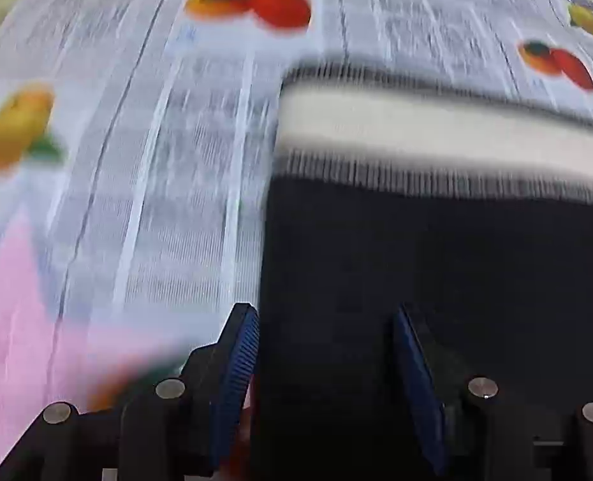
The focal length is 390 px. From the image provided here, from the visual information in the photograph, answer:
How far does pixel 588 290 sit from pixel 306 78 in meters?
0.138

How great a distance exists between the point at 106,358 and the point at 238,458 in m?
0.058

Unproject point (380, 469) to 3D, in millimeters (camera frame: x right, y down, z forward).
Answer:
(24, 69, 101)

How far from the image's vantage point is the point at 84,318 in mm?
132

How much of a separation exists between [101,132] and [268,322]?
5.06 inches

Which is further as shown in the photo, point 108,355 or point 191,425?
point 108,355

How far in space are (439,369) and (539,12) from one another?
39.4 cm

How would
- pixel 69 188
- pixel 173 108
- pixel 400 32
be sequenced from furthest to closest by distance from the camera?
pixel 400 32 > pixel 173 108 > pixel 69 188

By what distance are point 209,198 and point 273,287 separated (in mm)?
56

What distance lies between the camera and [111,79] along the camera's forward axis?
0.188m

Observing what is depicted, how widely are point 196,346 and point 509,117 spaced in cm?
14.7

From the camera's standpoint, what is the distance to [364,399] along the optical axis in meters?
0.110

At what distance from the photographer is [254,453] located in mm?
107

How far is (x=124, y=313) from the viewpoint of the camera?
5.32 inches

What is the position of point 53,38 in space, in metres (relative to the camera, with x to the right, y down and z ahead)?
(-0.167, -0.131, 0.202)

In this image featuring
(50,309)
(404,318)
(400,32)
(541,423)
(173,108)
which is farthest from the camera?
(400,32)

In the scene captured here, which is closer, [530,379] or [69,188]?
[530,379]

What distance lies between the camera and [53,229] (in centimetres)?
14.7

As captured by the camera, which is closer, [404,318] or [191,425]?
[191,425]

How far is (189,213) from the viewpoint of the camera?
158mm

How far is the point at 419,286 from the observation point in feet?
0.398

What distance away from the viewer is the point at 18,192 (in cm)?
15.2

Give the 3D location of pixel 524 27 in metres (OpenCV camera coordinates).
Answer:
(0.199, -0.186, 0.266)
